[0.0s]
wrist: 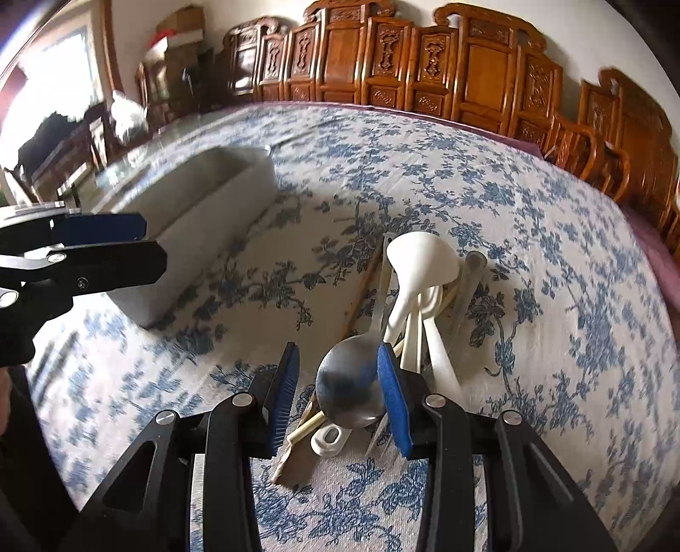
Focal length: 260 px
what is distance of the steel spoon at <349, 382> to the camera 124 mm
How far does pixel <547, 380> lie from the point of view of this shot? 129 mm
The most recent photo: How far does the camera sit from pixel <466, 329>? 161 mm
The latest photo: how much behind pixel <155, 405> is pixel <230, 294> 58 mm
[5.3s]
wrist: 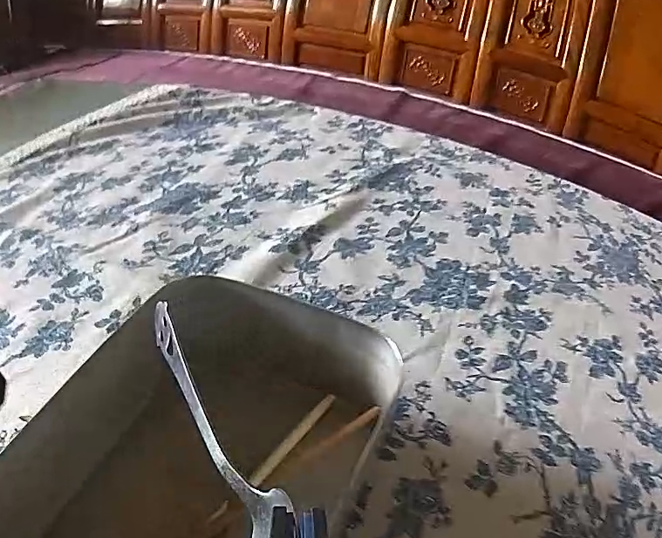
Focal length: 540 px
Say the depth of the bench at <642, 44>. 965 mm
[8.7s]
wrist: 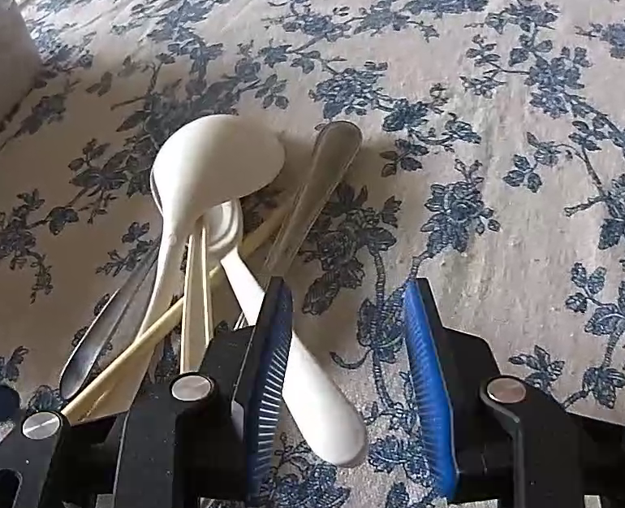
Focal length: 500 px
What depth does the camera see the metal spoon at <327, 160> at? 209 mm
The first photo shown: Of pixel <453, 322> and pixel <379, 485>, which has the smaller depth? pixel <379, 485>
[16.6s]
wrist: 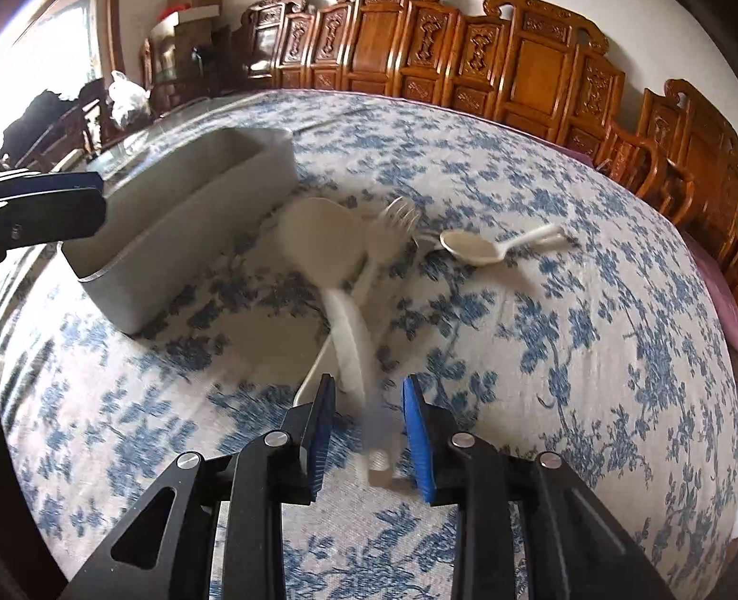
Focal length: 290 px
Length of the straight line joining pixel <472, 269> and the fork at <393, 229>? 63 mm
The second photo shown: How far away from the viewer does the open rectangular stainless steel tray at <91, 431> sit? 213 mm
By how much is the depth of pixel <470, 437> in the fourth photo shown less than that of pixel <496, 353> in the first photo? 73 mm
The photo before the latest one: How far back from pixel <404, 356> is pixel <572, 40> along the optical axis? 84 mm
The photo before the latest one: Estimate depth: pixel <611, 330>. 156 mm
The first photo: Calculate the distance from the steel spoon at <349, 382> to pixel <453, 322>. 86 mm
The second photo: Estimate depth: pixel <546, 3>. 1031 mm
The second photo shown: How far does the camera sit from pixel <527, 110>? 1123 mm
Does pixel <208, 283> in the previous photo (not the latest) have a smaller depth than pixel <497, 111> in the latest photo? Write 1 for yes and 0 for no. 1
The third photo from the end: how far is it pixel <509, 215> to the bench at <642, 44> 858 mm
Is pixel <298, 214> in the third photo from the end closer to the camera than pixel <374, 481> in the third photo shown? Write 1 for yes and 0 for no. 0
